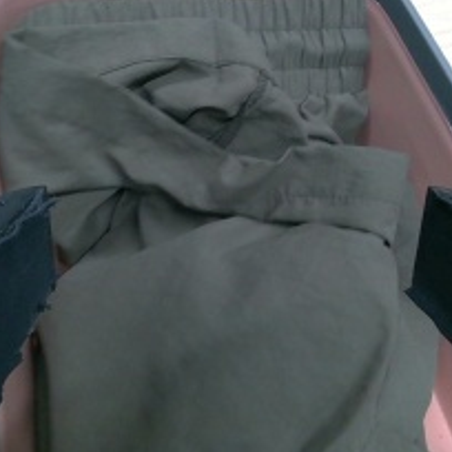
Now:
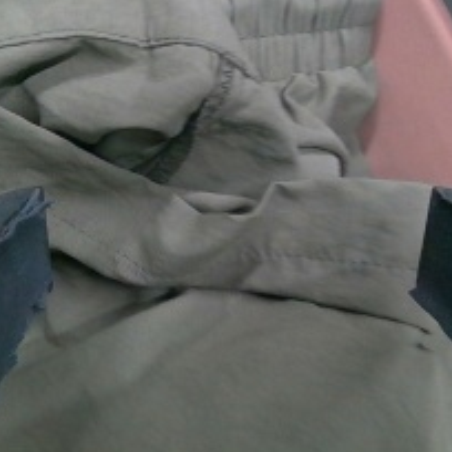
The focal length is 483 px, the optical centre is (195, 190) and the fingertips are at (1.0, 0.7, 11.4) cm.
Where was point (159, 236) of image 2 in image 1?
[219, 180]
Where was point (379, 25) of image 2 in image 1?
[369, 67]
